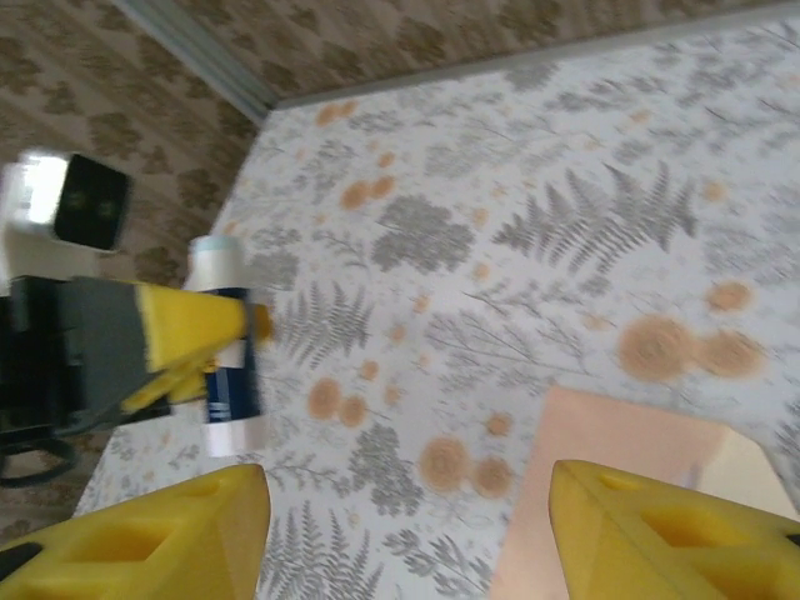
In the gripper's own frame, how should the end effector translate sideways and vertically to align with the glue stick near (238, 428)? 6.9 cm to the left, 6.2 cm down
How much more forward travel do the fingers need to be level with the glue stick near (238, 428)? around 9.2 cm
